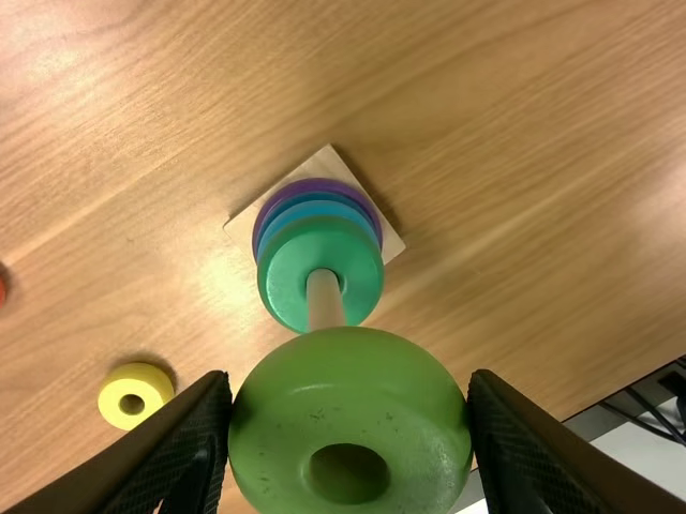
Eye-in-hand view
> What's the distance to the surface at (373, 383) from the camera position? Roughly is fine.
Approx. 77 mm
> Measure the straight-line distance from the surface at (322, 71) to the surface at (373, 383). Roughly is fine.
Approx. 223 mm
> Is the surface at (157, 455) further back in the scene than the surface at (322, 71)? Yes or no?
No
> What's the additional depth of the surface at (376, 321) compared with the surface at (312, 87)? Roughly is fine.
Approx. 53 mm
